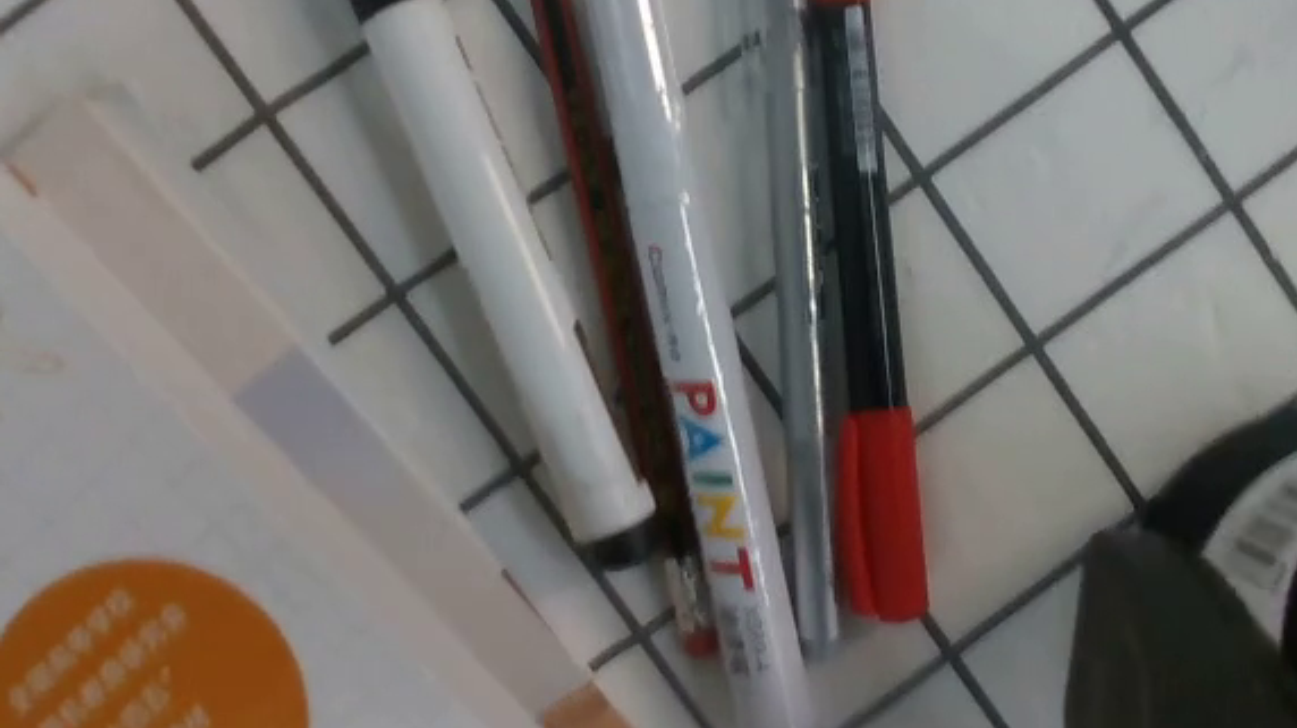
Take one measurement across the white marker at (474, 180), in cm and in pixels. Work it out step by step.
True size: about 1.6 cm
Edges: (431, 198), (511, 165)
Size in pixels = sqrt((511 - 431)^2 + (198 - 165)^2) = 87 px
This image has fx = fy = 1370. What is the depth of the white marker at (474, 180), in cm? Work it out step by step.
Distance from the camera = focal length * true size / size in pixels = 1370 * 1.6 / 87 = 25.2 cm
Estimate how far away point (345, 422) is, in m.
0.255
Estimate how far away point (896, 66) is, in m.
0.264
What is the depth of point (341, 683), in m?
0.219
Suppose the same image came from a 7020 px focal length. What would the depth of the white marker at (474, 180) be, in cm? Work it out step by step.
Distance from the camera = focal length * true size / size in pixels = 7020 * 1.6 / 87 = 129.1 cm
